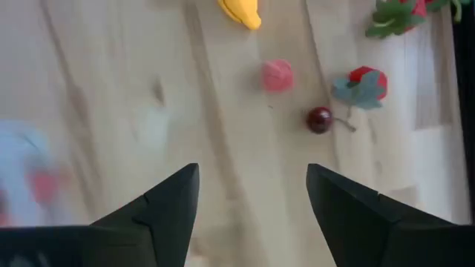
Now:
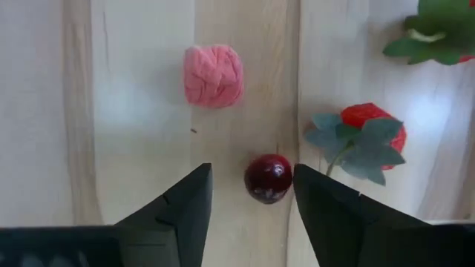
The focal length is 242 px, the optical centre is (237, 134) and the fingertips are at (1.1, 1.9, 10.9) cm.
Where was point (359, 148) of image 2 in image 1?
[362, 92]
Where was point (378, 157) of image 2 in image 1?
[374, 93]
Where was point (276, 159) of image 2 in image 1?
[322, 109]
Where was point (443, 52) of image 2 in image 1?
[396, 29]
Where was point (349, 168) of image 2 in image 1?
[360, 105]
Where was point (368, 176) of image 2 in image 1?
[372, 105]
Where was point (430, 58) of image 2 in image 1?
[391, 32]
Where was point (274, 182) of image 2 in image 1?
[324, 119]
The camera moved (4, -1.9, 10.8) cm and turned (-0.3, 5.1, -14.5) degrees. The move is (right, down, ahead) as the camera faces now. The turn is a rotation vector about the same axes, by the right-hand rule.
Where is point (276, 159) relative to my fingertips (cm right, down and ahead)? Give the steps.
Match in image 1: (322, 109)
Lens distortion: small
With the camera's turn undone = (322, 109) rotated by (0.3, -5.1, 14.5) degrees = (302, 127)
Parallax in y = 127 - 159 = -32 px
Pixels from centre = 127 - 134 = -7 px
Depth = (focal length · move down - pixels from centre · move ahead) / parallax = (242 · (-1.9) - (-7) · 10.8) / (-32) = (-459.8 - (-75.6)) / (-32) = -384.2 / (-32) = 12.0 cm
Right of the camera = (x - centre x) · depth / focal length = (276 - 237) · 12.0 / 242 = 1.9 cm
Down from the camera = (y - centre y) · depth / focal length = (159 - 134) · 12.0 / 242 = 1.2 cm
Offset = (right, down, depth) - fingertips = (1.9, 1.2, 12.0) - (1.1, 1.9, 10.9) = (0.8, -0.7, 1.1) cm
If I closed now, would that point be between the fingertips? maybe
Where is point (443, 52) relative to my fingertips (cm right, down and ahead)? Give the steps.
Match in image 1: (396, 29)
Lens distortion: small
With the camera's turn undone = (396, 29) rotated by (0.3, -5.1, 14.5) degrees = (387, 72)
Parallax in x = 387 - 443 = -56 px
Pixels from centre = 387 - 237 = 150 px
Depth = (focal length · move right - pixels from centre · move ahead) / parallax = (242 · 4 - 150 · 10.8) / (-56) = (968 - 1620) / (-56) = -652 / (-56) = 11.6 cm
Right of the camera = (x - centre x) · depth / focal length = (443 - 237) · 11.6 / 242 = 9.9 cm
Down from the camera = (y - centre y) · depth / focal length = (52 - 134) · 11.6 / 242 = -3.9 cm
Offset = (right, down, depth) - fingertips = (9.9, -3.9, 11.6) - (1.1, 1.9, 10.9) = (8.8, -5.8, 0.7) cm
If I closed now, would that point be between the fingertips? no
